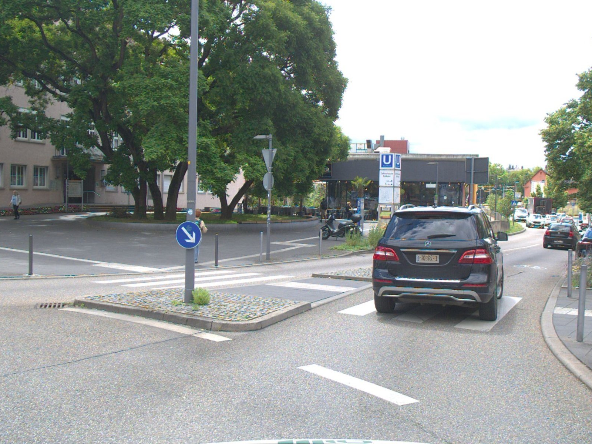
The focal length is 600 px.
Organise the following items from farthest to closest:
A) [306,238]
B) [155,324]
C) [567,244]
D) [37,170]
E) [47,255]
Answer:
[37,170] > [567,244] > [306,238] > [47,255] > [155,324]

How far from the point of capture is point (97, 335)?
7.64m

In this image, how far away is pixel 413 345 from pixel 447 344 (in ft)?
1.60

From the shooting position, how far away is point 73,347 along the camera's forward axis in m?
6.91

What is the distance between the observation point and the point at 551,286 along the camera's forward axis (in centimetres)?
1482

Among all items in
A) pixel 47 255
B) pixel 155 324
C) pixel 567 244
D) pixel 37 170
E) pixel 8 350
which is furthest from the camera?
pixel 37 170

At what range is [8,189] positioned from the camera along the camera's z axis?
40.9 m

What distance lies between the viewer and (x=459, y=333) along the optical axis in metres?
8.26

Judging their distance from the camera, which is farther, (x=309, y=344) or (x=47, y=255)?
(x=47, y=255)

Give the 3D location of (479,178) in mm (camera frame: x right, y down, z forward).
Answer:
(13043, -2986, 42573)

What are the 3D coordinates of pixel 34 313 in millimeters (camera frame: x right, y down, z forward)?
(-4000, 1339, 9118)

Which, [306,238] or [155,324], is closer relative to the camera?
[155,324]

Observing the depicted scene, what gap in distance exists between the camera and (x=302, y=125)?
1194 inches

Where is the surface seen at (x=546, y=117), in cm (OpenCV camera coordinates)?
(701, -277, 1673)

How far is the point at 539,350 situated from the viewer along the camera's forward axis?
7.36 m

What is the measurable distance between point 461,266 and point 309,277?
7431 millimetres

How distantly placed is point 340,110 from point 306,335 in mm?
27774

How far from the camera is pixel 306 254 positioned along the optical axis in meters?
22.7

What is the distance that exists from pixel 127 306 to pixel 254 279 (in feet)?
19.1

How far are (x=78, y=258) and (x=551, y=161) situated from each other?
14.0m

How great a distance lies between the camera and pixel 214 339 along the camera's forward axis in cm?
756

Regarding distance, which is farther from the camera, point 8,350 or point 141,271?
point 141,271

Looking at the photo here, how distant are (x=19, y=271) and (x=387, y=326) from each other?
1038cm
